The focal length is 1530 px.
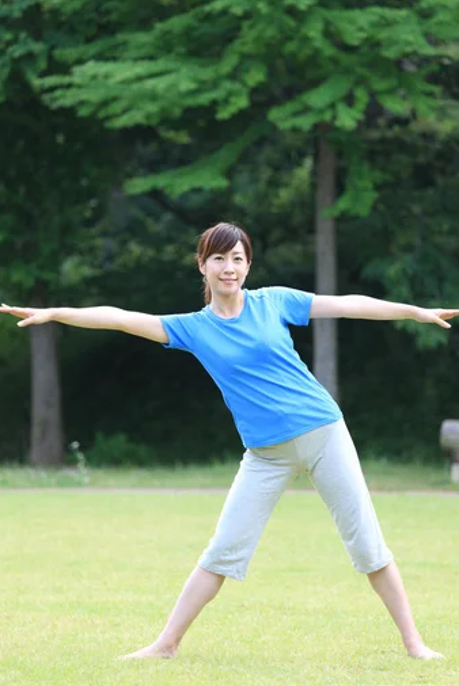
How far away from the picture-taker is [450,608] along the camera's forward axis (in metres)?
8.74

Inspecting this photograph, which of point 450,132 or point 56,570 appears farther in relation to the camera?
point 450,132

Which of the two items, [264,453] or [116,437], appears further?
[116,437]

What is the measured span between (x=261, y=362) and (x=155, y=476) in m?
14.1

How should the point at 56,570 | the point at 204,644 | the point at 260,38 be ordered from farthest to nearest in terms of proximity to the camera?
the point at 260,38 > the point at 56,570 > the point at 204,644

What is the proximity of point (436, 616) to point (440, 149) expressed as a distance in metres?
16.6

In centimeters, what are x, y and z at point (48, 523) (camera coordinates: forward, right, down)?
(1411, -167, 167)

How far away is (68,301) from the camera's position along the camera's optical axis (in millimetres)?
25704

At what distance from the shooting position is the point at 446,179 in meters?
24.0

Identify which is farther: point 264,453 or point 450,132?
point 450,132

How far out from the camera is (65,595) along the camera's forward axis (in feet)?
30.4

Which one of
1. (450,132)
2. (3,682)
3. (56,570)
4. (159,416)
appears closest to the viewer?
(3,682)

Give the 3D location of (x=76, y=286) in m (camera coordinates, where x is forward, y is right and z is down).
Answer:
(25.75, -2.58, -0.95)

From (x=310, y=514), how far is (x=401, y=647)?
314 inches

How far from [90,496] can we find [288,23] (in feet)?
19.7

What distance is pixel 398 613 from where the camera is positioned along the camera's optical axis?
6.69m

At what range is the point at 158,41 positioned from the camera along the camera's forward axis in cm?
1943

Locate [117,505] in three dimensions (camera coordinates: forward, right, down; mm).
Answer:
(16273, -1192, 1726)

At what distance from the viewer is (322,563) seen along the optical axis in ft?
36.7

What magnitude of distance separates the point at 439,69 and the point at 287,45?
2737 mm

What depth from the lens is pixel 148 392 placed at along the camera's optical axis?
29731mm

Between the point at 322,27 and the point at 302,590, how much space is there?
9905 mm

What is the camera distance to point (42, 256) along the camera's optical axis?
2301 centimetres
